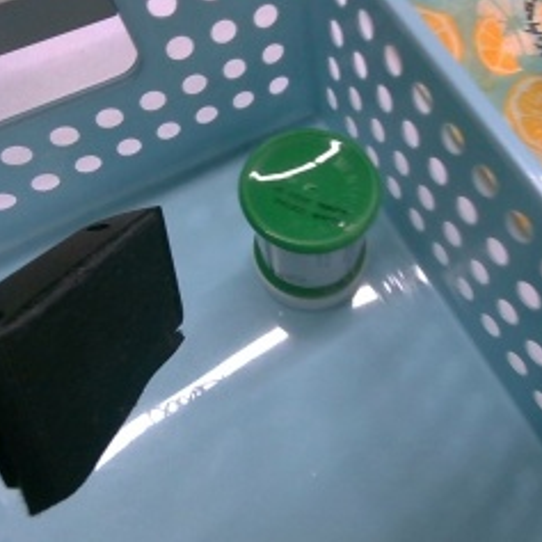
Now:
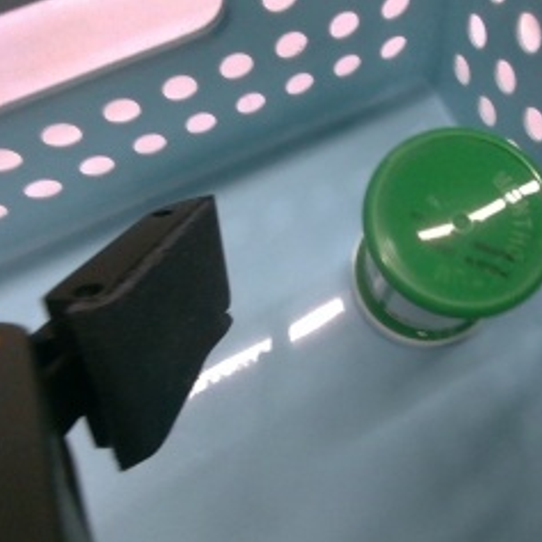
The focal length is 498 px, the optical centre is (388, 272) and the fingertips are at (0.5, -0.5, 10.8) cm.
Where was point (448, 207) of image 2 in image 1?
[297, 180]
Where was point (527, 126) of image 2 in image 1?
[373, 133]
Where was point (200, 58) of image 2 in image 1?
[123, 95]
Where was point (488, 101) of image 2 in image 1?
[350, 119]
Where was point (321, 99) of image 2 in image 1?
[227, 126]
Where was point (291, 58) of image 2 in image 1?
[197, 94]
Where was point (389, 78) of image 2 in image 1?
[282, 109]
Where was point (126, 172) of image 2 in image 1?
[71, 188]
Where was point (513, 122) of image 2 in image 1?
[366, 132]
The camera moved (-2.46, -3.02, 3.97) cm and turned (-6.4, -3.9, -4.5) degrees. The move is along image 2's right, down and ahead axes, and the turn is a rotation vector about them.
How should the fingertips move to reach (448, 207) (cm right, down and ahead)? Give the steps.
In image 1: (297, 180)
Lens distortion: small
Without the rotation = (297, 180) rotated by (6.4, 3.9, 4.5) degrees = (339, 117)
Shift in x = 339 − 448 = -109 px
Pixels from centre = 339 − 388 = -49 px
Depth = (focal length × move right − pixels from centre × move ahead) ÷ shift = (498 × (-2.46) − (-49) × 3.97) ÷ (-109) = (-1225.08 − (-194.53)) ÷ (-109) = -1030.55 ÷ (-109) = 9.5 cm
Right of the camera = (x − centre x) × depth ÷ focal length = (448 − 388) × 9.5 ÷ 498 = 1.1 cm
Down from the camera = (y − centre y) × depth ÷ focal length = (207 − 272) × 9.5 ÷ 498 = -1.2 cm
From the fingertips = (right, down, depth) − fingertips = (1.1, -1.2, 9.5) − (0.5, -0.5, 10.8) = (0.6, -0.7, -1.3) cm
Is that point where the fingertips would close? maybe
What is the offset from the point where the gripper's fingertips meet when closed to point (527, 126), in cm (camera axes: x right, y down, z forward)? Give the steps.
In image 1: (373, 133)
Lens distortion: small
Without the rotation = (373, 133) rotated by (6.4, 3.9, 4.5) degrees = (421, 71)
Shift in x = 421 − 527 = -106 px
Pixels from centre = 421 − 388 = 33 px
Depth = (focal length × move right − pixels from centre × move ahead) ÷ shift = (498 × (-2.46) − 33 × 3.97) ÷ (-106) = (-1225.08 − 131.01) ÷ (-106) = -1356.09 ÷ (-106) = 12.8 cm
Right of the camera = (x − centre x) × depth ÷ focal length = (527 − 388) × 12.8 ÷ 498 = 3.6 cm
Down from the camera = (y − centre y) × depth ÷ focal length = (126 − 272) × 12.8 ÷ 498 = -3.8 cm
From the fingertips = (right, down, depth) − fingertips = (3.6, -3.8, 12.8) − (0.5, -0.5, 10.8) = (3.1, -3.3, 2.0) cm
Is that point where the fingertips would close? no
